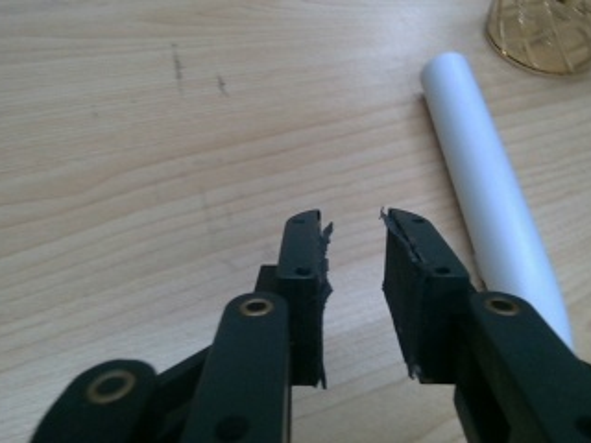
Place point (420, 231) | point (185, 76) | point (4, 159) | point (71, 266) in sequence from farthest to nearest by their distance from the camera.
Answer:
point (185, 76) → point (4, 159) → point (71, 266) → point (420, 231)

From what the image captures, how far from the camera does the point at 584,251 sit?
0.560 feet

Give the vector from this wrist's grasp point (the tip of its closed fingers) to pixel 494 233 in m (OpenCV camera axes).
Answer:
(0.064, -0.003, 0.043)

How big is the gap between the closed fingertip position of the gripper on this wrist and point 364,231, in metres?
0.06

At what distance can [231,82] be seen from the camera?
0.21 meters

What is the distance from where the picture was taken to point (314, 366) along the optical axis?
0.08 meters

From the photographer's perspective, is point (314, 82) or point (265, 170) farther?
point (314, 82)

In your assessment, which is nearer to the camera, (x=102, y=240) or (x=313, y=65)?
(x=102, y=240)

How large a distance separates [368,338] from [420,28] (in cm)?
19.4

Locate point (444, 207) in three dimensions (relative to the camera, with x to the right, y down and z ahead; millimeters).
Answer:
(68, -6, 180)

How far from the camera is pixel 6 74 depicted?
0.21m

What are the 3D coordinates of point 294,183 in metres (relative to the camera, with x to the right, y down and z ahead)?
(0.000, -0.017, 0.183)

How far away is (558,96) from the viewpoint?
8.59 inches

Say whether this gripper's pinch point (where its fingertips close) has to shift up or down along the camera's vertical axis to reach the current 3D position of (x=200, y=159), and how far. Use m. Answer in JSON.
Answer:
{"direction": "up", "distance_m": 0.036}

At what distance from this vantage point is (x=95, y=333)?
5.84 inches

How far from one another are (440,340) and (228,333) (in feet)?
0.14

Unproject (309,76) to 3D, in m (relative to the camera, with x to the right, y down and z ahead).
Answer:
(0.008, -0.079, 0.218)

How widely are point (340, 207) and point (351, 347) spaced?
61 mm

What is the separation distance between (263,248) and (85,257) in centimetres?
7.0

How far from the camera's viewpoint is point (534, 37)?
21.5 cm

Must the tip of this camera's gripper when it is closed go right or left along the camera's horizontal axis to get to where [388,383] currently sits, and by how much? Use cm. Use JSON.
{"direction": "right", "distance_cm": 1.9}

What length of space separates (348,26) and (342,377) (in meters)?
0.20

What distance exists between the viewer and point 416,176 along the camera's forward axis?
0.616 ft

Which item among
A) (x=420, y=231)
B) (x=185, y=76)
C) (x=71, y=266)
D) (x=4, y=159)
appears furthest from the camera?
(x=185, y=76)

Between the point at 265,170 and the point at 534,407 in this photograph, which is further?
the point at 265,170

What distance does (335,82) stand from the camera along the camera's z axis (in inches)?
8.52

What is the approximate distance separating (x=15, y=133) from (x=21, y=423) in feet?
0.42
